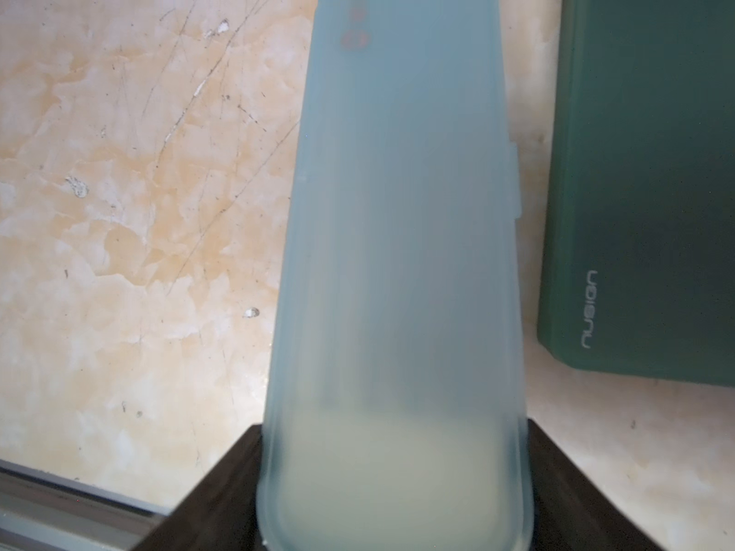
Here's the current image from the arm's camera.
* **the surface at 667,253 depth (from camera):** 10.4 cm
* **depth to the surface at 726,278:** 10.0 cm
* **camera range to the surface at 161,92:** 17.9 cm
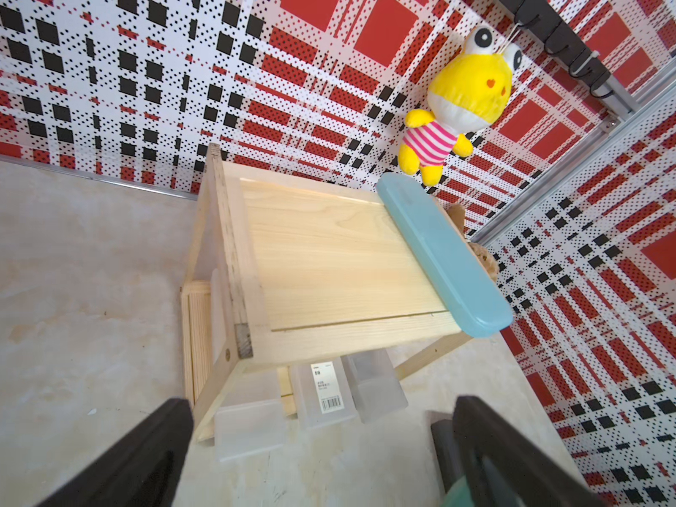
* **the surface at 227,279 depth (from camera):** 17.7 cm
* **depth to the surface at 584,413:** 65.9 cm
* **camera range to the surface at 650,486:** 57.0 cm
